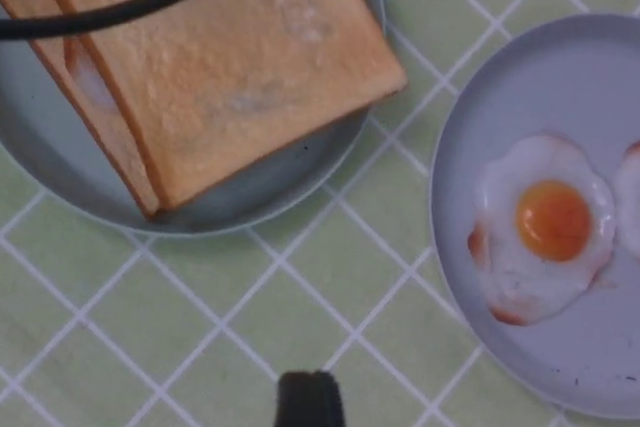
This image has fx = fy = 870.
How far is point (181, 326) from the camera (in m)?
0.38
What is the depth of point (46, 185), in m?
0.36
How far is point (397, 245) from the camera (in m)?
0.40
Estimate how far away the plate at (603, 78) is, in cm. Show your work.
Physical size: about 19.0 cm
Edge pixels: (611, 15), (611, 417)
Size in the image = 417 - 15 = 402 px
Distance = focal length * physical size / size in the image = 870 * 19.0 / 402 = 41.1 cm
